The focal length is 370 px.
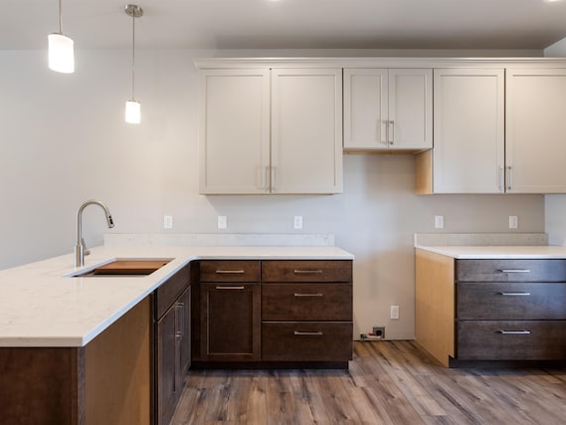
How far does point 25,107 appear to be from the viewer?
3.10 metres

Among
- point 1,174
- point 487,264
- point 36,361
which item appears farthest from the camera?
point 1,174

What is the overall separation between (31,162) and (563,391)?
14.1 ft

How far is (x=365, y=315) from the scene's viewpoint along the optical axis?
3.21m

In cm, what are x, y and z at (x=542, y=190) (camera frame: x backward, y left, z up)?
(-288, -201, 17)

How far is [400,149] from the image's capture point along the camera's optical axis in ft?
9.50

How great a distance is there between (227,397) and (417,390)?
3.97 ft

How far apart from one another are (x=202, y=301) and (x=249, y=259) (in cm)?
43

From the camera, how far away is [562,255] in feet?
8.46

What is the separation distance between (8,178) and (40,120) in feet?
1.83

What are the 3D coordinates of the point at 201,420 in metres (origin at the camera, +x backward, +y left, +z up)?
(-2.02, 0.45, -1.15)

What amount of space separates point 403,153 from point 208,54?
188 cm

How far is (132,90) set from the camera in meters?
3.08

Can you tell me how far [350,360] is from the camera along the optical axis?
261 centimetres

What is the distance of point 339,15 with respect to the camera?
103 inches

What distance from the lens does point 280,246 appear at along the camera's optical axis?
3.12 m

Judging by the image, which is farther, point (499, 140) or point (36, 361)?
point (499, 140)

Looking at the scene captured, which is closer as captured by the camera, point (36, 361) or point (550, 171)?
point (36, 361)

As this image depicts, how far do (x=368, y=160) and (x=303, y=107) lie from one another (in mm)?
780

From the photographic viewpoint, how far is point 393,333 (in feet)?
10.6

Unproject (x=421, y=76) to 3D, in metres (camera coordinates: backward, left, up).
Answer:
(-2.84, -1.06, 1.05)

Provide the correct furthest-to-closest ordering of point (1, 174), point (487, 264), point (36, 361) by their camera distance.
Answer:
1. point (1, 174)
2. point (487, 264)
3. point (36, 361)

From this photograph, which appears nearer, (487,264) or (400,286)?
(487,264)
